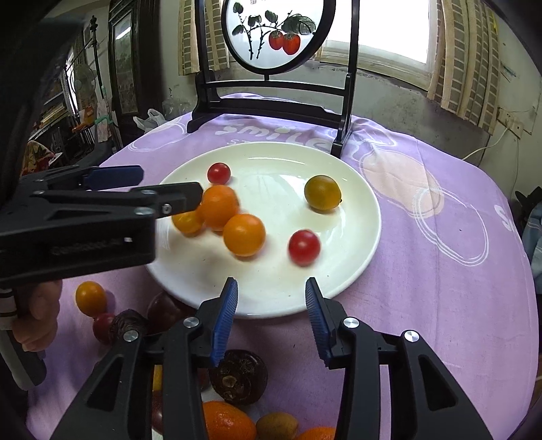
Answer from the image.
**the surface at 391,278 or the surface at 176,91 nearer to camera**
the surface at 391,278

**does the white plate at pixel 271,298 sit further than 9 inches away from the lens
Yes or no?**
no

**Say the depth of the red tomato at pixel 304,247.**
roughly 6.7 inches

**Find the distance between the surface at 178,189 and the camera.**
roughly 4.4 inches

